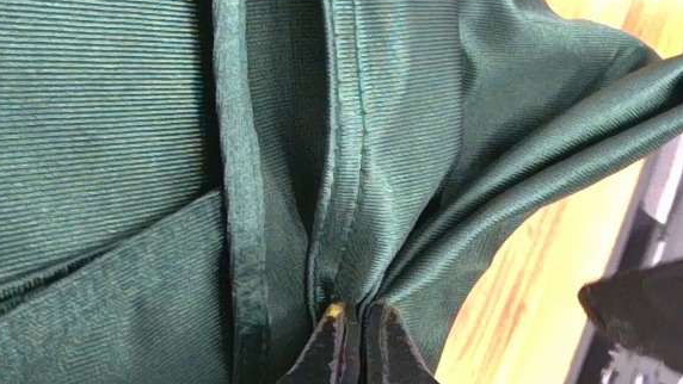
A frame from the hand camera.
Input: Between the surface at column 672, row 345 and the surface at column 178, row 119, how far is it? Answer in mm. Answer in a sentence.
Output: In the real scene, the surface at column 178, row 119 and the surface at column 672, row 345 are separated by 98 mm, point to point.
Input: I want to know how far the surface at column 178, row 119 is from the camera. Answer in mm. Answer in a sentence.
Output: The distance from the camera to the surface at column 178, row 119 is 121 mm.
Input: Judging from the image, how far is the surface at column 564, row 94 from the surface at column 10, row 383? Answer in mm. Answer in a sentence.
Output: The 3D distance between the surface at column 564, row 94 and the surface at column 10, row 383 comes to 135 mm.
